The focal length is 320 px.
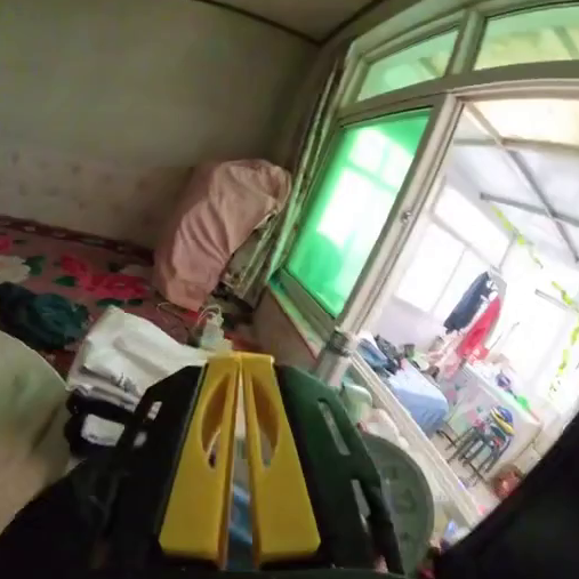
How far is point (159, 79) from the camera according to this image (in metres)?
2.54

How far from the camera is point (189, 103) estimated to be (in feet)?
8.87

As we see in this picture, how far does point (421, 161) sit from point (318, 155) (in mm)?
1096

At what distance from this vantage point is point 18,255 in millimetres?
1663

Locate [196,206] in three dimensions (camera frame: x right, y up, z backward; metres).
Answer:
(-0.566, 0.543, -1.964)

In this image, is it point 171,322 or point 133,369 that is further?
point 171,322

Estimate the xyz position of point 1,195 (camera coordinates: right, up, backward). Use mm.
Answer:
(-2674, 1087, -2263)

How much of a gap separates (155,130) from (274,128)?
1.12 m

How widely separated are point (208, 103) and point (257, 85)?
50.7 centimetres

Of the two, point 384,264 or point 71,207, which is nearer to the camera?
point 384,264

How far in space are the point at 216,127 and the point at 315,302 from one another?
6.709ft

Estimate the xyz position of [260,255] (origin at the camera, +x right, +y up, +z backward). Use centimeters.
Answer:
(-18.9, 23.5, -217.5)

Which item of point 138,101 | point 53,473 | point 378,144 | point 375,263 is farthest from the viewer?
point 138,101

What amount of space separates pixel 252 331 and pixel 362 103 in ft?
5.77

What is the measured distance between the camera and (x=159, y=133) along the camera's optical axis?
2701mm

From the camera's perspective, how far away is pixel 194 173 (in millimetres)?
2616

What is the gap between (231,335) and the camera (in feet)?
6.16

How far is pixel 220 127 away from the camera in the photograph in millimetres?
2870

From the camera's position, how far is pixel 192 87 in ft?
8.75

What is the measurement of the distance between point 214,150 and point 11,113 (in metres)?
2.03

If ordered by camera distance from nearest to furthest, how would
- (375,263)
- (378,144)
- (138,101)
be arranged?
(375,263) < (378,144) < (138,101)

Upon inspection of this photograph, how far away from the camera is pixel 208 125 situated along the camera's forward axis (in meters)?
2.83

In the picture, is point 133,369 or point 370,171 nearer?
point 133,369
